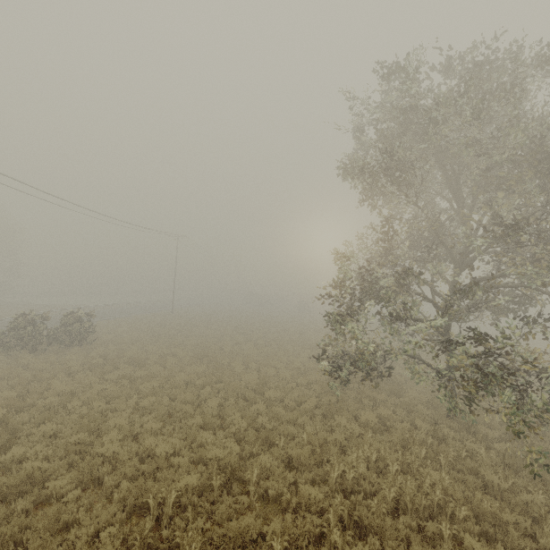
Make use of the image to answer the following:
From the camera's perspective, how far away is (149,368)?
16.7 meters

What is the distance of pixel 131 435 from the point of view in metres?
9.87

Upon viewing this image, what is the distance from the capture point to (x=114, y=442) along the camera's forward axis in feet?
28.7

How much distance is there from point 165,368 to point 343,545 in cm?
1428

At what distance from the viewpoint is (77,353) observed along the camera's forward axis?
18581 millimetres

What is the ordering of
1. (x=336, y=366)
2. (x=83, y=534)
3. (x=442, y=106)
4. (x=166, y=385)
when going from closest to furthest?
(x=83, y=534) → (x=442, y=106) → (x=336, y=366) → (x=166, y=385)

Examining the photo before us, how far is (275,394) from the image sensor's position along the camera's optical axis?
43.3ft

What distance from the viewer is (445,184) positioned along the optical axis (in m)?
12.3

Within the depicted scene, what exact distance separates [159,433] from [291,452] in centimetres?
476

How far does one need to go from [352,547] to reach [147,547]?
405 cm

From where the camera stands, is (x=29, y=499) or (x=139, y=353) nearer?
(x=29, y=499)

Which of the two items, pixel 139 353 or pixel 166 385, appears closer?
pixel 166 385

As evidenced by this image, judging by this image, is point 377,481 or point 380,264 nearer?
point 377,481

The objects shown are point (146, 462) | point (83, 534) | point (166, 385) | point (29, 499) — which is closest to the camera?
point (83, 534)

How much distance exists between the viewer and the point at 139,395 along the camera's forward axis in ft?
42.3

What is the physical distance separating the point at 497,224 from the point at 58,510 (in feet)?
47.0

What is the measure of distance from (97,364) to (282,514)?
1417 cm

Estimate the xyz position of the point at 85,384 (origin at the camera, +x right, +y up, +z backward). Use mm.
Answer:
(-9142, -5277, -13657)

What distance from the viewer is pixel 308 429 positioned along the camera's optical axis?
10.3 meters

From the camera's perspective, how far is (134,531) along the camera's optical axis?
233 inches

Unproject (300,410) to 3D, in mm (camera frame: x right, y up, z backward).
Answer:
(1053, -5561, -11737)
